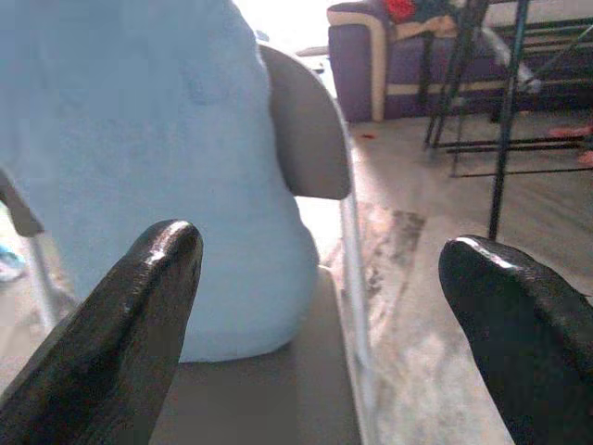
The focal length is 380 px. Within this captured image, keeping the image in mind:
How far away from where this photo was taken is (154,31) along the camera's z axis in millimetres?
340

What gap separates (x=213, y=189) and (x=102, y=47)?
0.527ft

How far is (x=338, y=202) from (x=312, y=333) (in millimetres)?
181

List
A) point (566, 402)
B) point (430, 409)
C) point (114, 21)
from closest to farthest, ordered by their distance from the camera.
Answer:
1. point (566, 402)
2. point (114, 21)
3. point (430, 409)

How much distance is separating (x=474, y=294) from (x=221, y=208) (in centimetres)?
33.1

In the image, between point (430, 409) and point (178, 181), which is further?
point (430, 409)

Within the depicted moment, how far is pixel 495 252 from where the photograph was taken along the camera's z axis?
0.275 feet

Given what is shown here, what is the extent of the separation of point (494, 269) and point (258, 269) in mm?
356

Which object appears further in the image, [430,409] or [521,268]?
[430,409]

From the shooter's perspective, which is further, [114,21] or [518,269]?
[114,21]

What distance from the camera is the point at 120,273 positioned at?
0.235ft

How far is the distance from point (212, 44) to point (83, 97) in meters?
0.132

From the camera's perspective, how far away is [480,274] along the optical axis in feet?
0.277

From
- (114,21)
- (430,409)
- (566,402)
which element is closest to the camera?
(566,402)

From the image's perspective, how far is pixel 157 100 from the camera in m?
0.356

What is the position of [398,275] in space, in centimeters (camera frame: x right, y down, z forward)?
(27.1, 15.4, 105.5)

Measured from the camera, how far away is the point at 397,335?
3.018ft

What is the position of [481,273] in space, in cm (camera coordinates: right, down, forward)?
(4.0, 1.2, 8.4)

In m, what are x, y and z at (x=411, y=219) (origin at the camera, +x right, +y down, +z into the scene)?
(0.353, -0.002, 1.213)

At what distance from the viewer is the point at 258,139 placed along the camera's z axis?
15.04 inches

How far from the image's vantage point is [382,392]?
822 millimetres

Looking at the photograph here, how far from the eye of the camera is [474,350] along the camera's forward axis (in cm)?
8.7

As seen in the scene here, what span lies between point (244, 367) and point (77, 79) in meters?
0.368
